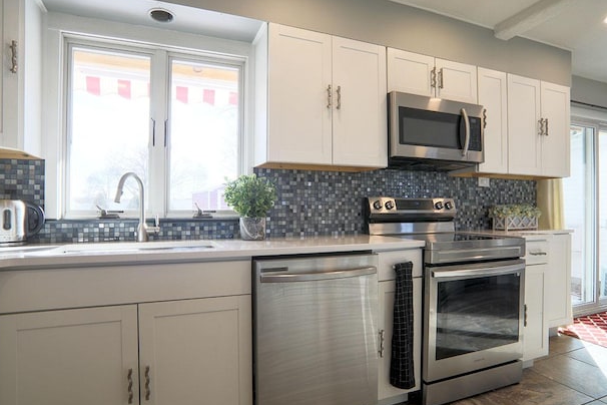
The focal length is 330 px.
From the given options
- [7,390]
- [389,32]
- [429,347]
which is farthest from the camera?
[389,32]

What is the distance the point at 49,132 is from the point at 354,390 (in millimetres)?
2166

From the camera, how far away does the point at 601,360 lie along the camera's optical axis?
2453 millimetres

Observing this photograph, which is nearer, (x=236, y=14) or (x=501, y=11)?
(x=236, y=14)

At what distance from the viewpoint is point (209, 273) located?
1.45 m

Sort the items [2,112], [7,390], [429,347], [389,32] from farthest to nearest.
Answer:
[389,32]
[429,347]
[2,112]
[7,390]

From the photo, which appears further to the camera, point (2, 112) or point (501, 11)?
point (501, 11)

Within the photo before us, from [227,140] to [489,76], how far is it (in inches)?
81.3

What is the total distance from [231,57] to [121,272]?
5.20 feet

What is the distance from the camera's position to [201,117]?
2.19 meters

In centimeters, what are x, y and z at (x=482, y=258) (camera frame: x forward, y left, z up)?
(201, -110, -34)

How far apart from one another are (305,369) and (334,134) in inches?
52.4

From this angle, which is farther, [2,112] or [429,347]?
[429,347]

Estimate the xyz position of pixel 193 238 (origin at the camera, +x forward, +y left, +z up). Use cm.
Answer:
(205, 69, -22)

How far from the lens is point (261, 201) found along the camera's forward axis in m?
1.94

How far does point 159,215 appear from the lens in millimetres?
2051

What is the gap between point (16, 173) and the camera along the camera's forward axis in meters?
1.76

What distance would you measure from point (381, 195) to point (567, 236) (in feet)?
5.25

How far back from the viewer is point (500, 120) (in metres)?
2.59

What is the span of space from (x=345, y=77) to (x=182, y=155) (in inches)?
45.6

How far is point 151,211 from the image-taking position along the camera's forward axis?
2.05 meters

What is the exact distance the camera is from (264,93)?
1.98 m

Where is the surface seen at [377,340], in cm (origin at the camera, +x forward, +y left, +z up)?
(175, -39, -74)
